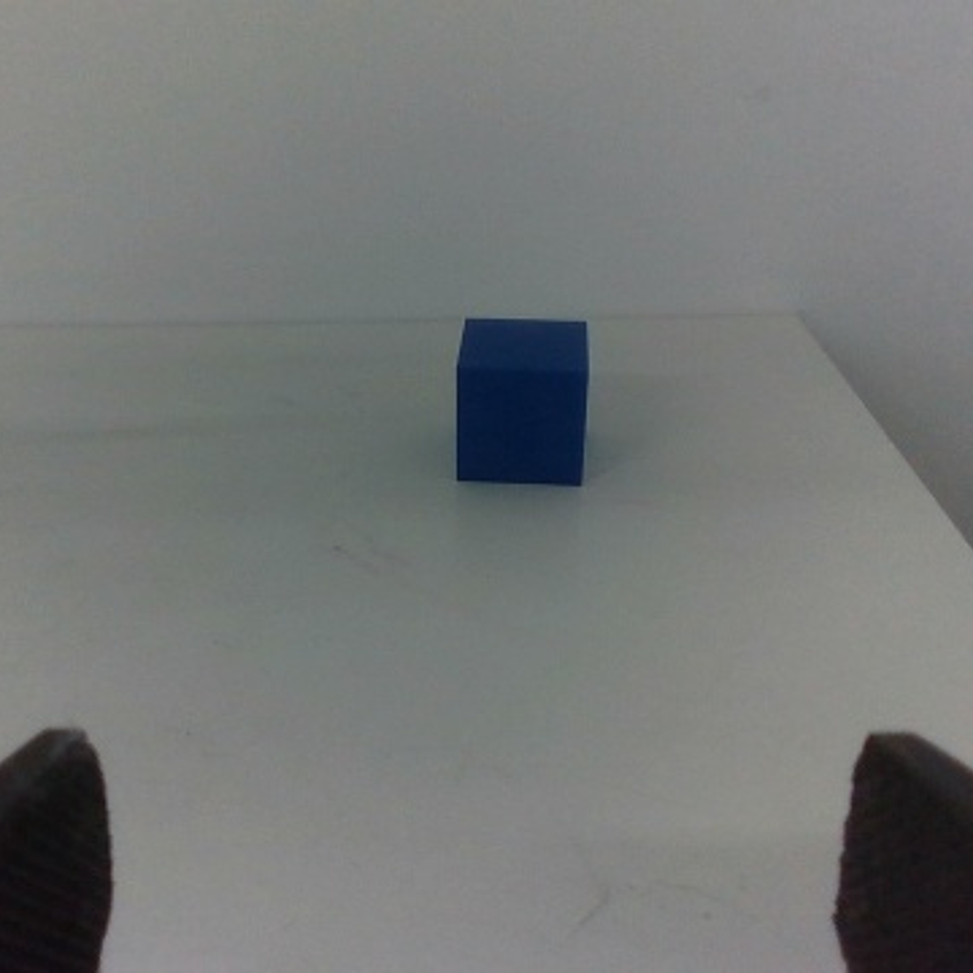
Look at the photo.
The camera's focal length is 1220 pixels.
Looking down the gripper's axis, how far ahead of the tips is the blue cube?
Answer:
0.362 m.
Am I to the right of the blue cube, meaning I should slide left? Yes or no?
Answer:
No.
